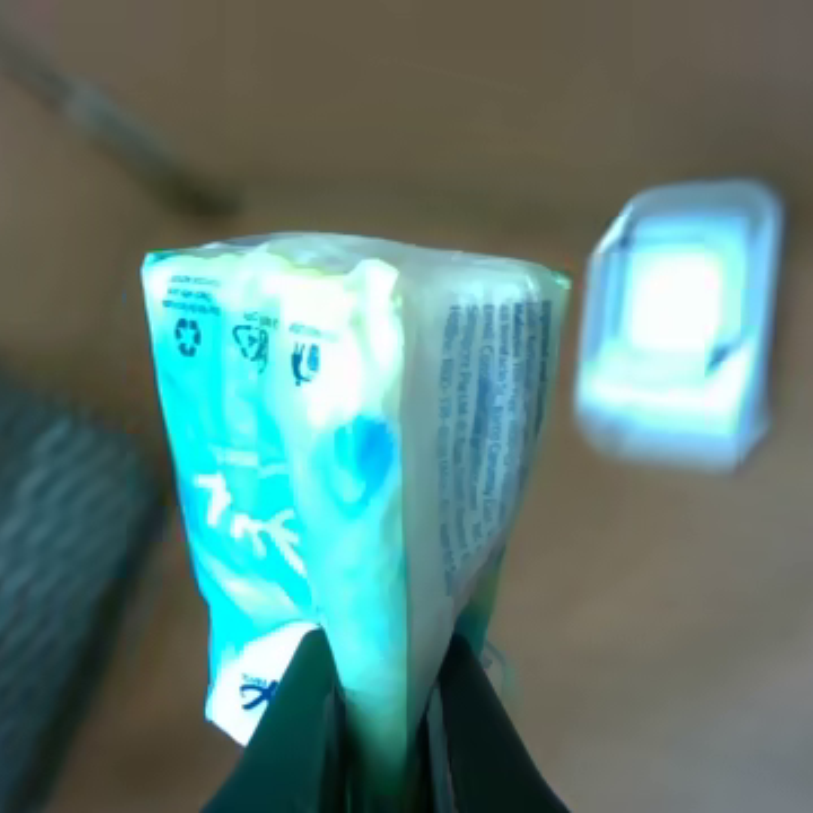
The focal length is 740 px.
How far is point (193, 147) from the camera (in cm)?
75.7
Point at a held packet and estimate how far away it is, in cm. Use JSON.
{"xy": [290, 464], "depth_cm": 7.7}
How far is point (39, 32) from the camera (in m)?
0.664
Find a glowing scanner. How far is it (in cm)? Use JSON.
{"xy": [683, 351], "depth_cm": 38.8}
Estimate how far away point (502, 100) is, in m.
0.480
